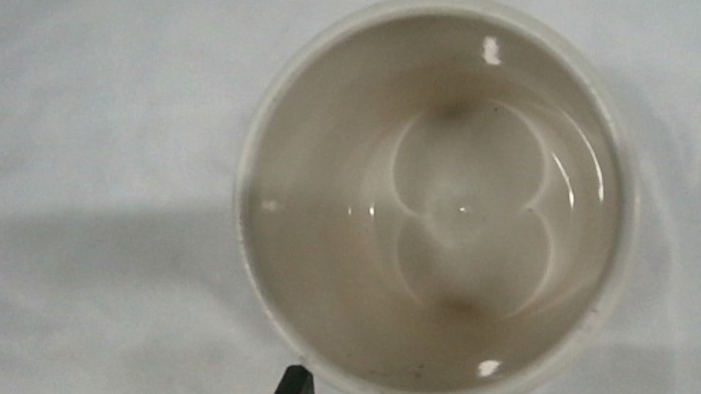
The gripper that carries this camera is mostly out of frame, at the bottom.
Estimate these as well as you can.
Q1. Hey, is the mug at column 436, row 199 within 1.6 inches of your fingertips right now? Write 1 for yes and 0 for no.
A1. 0

